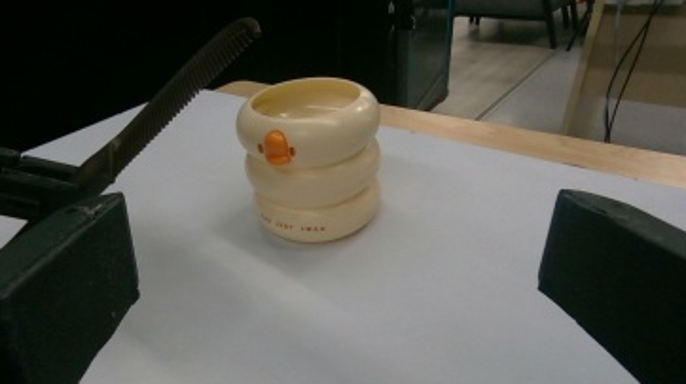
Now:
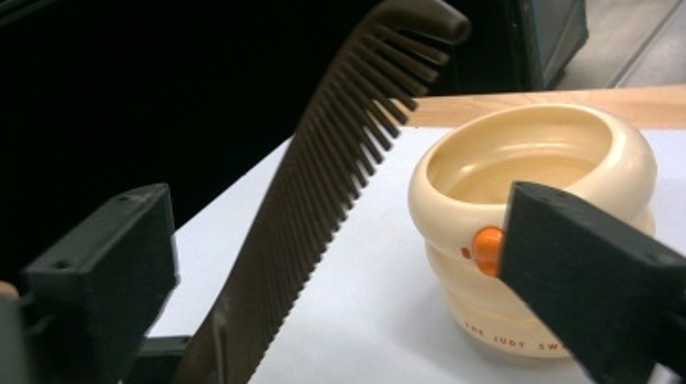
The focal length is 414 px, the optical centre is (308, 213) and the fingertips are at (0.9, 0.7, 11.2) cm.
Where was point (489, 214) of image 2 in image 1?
[277, 124]
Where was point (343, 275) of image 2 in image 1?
[188, 192]
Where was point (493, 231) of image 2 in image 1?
[278, 133]
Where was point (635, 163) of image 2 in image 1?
[362, 110]
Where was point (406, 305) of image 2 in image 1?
[228, 212]
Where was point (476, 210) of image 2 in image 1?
[271, 121]
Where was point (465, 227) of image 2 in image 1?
[263, 131]
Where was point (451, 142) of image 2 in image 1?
[272, 93]
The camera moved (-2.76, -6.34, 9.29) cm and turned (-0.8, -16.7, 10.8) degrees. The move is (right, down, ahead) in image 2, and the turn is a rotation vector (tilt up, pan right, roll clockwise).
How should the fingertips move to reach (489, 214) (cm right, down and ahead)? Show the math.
Match in image 1: (277, 124)
Lens distortion: small
Without the rotation = (277, 124) rotated by (0.8, 16.7, -10.8) degrees = (381, 113)
Parallax in x = 381 - 489 = -108 px
Pixels from centre = 381 - 308 = 73 px
Depth = (focal length * move right - pixels from centre * move ahead) / parallax = (414 * (-2.76) - 73 * 9.29) / (-108) = (-1142.64 - 678.17) / (-108) = -1820.81 / (-108) = 16.9 cm
Right of the camera = (x - centre x) * depth / focal length = (489 - 308) * 16.9 / 414 = 7.4 cm
Down from the camera = (y - centre y) * depth / focal length = (214 - 213) * 16.9 / 414 = 0.0 cm
Offset = (right, down, depth) - fingertips = (7.4, 0.0, 16.9) - (0.9, 0.7, 11.2) = (6.5, -0.7, 5.7) cm
Is that point where the fingertips would close? no
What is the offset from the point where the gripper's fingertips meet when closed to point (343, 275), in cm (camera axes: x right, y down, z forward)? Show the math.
Match in image 1: (188, 192)
Lens distortion: small
Without the rotation = (188, 192) rotated by (0.8, 16.7, -10.8) degrees = (309, 198)
Parallax in y = 198 - 275 = -77 px
Pixels from centre = 198 - 213 = -15 px
Depth = (focal length * move down - pixels from centre * move ahead) / parallax = (414 * (-6.34) - (-15) * 9.29) / (-77) = (-2624.76 - (-139.35)) / (-77) = -2485.41 / (-77) = 32.3 cm
Right of the camera = (x - centre x) * depth / focal length = (343 - 308) * 32.3 / 414 = 2.7 cm
Down from the camera = (y - centre y) * depth / focal length = (275 - 213) * 32.3 / 414 = 4.8 cm
Offset = (right, down, depth) - fingertips = (2.7, 4.8, 32.3) - (0.9, 0.7, 11.2) = (1.8, 4.1, 21.1) cm
Is that point where the fingertips would close? no
